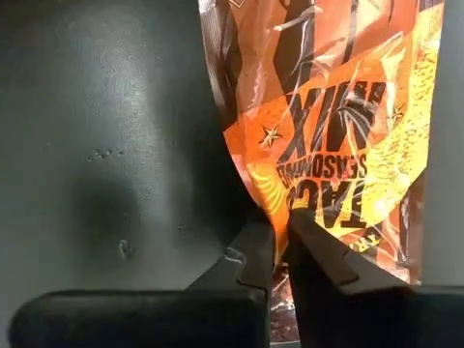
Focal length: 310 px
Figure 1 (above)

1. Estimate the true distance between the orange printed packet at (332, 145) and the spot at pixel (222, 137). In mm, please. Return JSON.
{"answer_mm": 32}
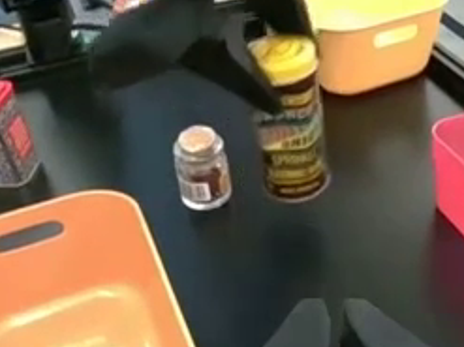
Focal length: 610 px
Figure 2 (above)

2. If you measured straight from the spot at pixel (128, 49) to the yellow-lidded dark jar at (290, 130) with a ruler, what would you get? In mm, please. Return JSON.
{"answer_mm": 127}
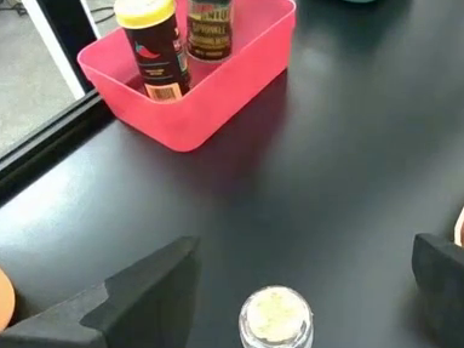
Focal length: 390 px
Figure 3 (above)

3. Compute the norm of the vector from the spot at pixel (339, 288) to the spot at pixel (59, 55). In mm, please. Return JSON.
{"answer_mm": 1336}
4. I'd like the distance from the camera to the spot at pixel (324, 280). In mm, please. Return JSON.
{"answer_mm": 271}
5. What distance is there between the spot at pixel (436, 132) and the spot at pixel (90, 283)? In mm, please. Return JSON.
{"answer_mm": 317}
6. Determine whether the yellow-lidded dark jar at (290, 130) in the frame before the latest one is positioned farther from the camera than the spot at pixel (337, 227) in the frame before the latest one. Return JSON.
{"answer": false}
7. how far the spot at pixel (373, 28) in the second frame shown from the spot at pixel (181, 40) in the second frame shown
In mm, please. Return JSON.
{"answer_mm": 292}
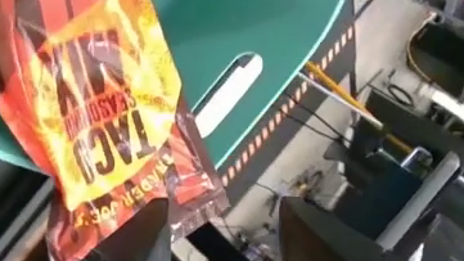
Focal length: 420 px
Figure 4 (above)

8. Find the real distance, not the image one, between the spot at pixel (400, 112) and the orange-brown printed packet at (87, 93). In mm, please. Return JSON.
{"answer_mm": 3722}
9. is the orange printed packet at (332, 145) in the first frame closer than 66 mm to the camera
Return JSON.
{"answer": false}
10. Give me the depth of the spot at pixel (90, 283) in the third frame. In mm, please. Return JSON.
{"answer_mm": 296}
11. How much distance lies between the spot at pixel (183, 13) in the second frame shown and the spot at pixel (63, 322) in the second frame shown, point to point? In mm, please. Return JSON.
{"answer_mm": 224}
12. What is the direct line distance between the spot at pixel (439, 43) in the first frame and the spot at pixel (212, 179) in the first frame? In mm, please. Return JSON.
{"answer_mm": 76}
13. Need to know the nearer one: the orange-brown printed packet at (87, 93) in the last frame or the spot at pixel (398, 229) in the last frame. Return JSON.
{"answer": "orange-brown printed packet at (87, 93) in the last frame"}
